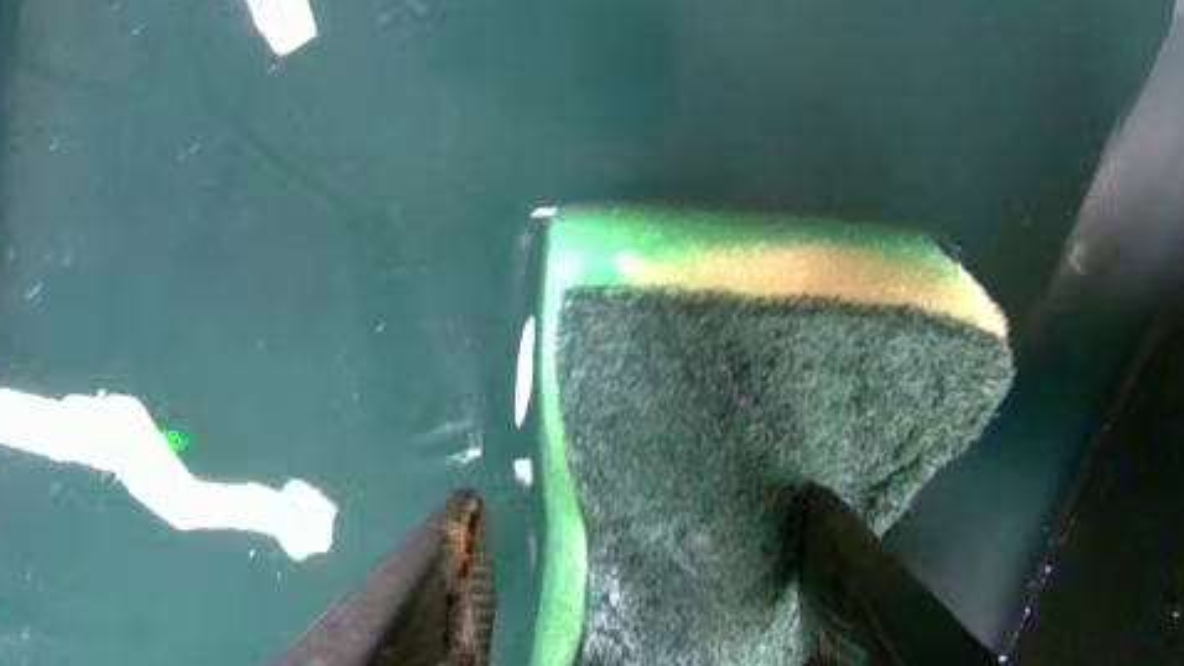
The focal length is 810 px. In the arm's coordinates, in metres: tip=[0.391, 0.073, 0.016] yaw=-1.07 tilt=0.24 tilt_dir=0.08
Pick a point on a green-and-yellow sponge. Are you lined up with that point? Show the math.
Green-and-yellow sponge: pixel (769, 417)
Going straight down, the gripper lands at: (636, 531)
Gap right in the image ≈ 0.014 m
Gap up in the image ≈ 0.017 m
Image right, in the arm's axes = (cos(yaw), sin(yaw)) = (cos(-1.07), sin(-1.07)) = (0.480, -0.877)
Image up, in the arm's axes = (-sin(yaw), cos(yaw)) = (0.877, 0.480)
Move = gap right * image right + gap up * image up = 0.014 * (0.480, -0.877) + 0.017 * (0.877, 0.480) = (0.022, -0.004) m
Goal = tip + move = (0.391, 0.073) + (0.022, -0.004) = (0.413, 0.069) m
Length of the move = sqrt(0.022^2 + (-0.004)^2) = 0.022 m
Lined up (within 0.02 m)? 0.022 >= 0.02, so no
